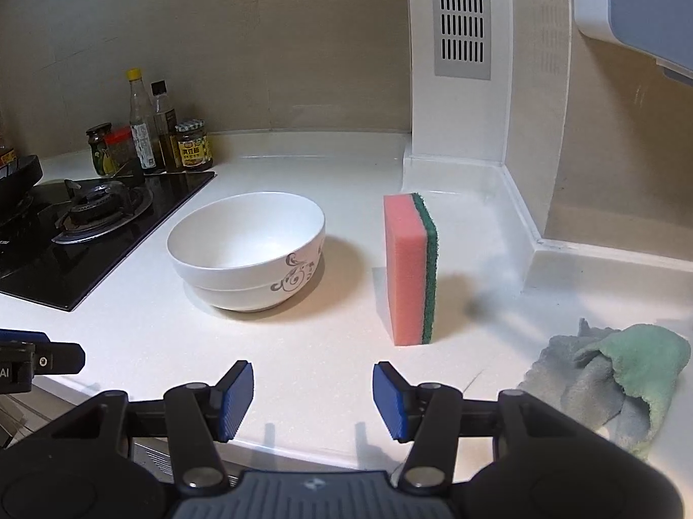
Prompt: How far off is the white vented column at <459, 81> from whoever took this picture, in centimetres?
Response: 48.0

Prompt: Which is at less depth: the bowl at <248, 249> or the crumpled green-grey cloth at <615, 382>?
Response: crumpled green-grey cloth

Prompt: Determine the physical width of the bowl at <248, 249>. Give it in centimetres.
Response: 14.2

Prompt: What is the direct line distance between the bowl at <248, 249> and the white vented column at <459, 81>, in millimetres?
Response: 388

